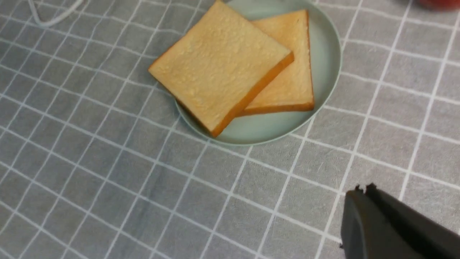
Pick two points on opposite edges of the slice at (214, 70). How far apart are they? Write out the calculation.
Actual span ≈ 11.2 cm
Edge pixels: (181, 103), (257, 28)
Span in the image = √((257 - 181)² + (103 - 28)²) = 107 px
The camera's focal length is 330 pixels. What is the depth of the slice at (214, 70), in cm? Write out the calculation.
Depth = focal length × actual span / span in the image = 330 × 11.2 / 107 = 34.5 cm
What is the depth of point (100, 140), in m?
0.395
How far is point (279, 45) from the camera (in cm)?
33.1
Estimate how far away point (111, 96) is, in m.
0.416
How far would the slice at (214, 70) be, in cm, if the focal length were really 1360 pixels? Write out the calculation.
Depth = focal length × actual span / span in the image = 1360 × 11.2 / 107 = 142.4 cm
